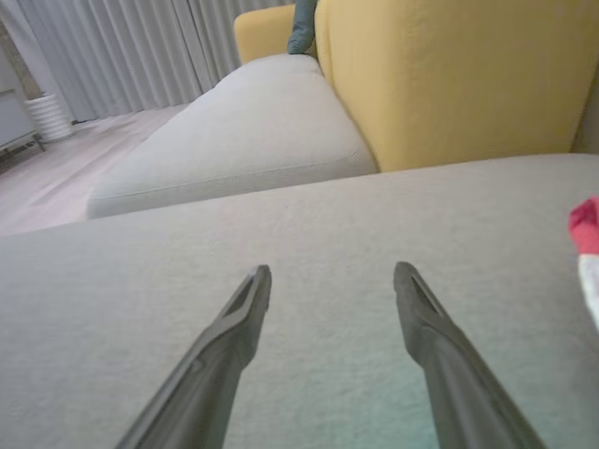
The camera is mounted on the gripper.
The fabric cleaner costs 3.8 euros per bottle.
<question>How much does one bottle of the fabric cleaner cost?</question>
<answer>3.8 euros</answer>
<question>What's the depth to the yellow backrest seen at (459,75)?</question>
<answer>0.42 metres</answer>
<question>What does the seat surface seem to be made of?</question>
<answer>Woven fabric</answer>
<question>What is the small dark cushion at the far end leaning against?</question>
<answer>The yellow backrest</answer>
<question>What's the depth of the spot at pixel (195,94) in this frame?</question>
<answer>3.54 metres</answer>
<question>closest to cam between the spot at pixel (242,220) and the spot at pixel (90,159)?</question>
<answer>the spot at pixel (242,220)</answer>
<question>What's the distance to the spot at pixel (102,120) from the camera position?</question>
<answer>3.60 metres</answer>
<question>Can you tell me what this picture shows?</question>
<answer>A close view across a sofa with pale grey seats and a yellow back, with two dark gripper fingers in front, a red and white item at the right edge, and curtains in the background.</answer>
